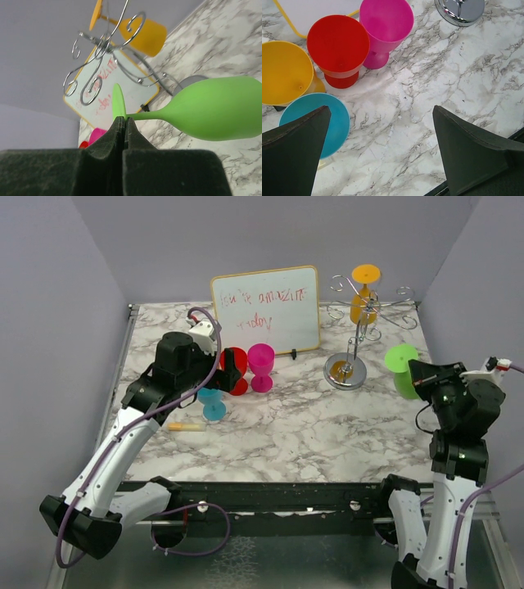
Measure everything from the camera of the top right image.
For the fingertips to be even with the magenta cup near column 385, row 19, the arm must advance 22.7 centimeters.
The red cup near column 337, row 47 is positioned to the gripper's left.
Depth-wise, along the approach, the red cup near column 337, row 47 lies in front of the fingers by 17.2 centimeters.
